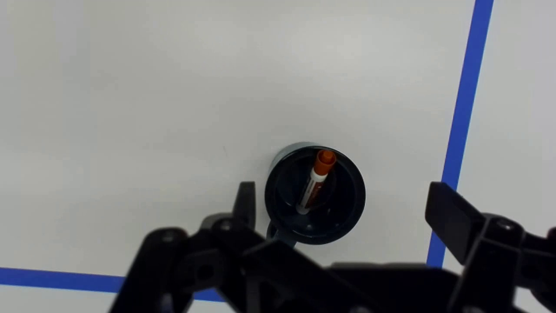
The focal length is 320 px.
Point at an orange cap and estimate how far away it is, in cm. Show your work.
Pixel: (325, 161)
Edges: (321, 175), (328, 150)
Size in pixels = sqrt((328 - 321)^2 + (175 - 150)^2) = 26 px
Actual size ≈ 2.5 cm
Depth = focal length * actual size / size in pixels = 320 * 2.5 / 26 = 30.8 cm
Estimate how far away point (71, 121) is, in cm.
39.1
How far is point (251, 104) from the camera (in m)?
0.397
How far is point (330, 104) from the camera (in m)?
0.401
